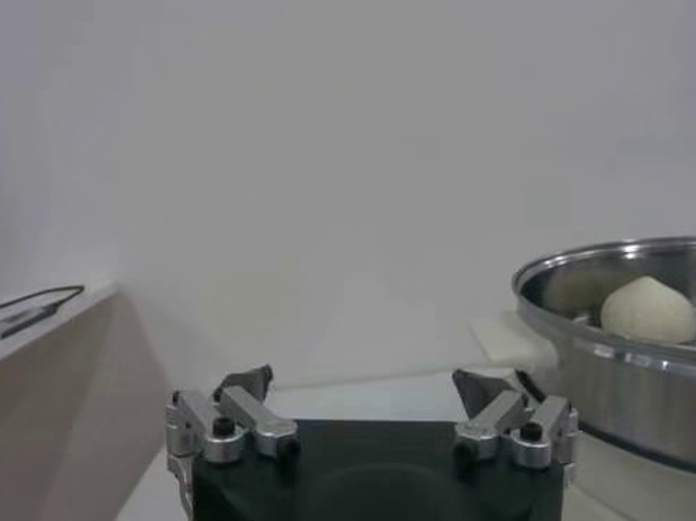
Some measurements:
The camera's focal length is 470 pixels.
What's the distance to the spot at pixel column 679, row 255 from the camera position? 0.452 metres
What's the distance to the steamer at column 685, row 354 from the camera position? 0.247 metres
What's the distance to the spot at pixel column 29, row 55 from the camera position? 0.639 metres
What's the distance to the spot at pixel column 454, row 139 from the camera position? 0.651 metres
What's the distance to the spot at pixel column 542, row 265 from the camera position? 0.450 metres
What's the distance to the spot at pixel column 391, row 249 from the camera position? 0.683 metres
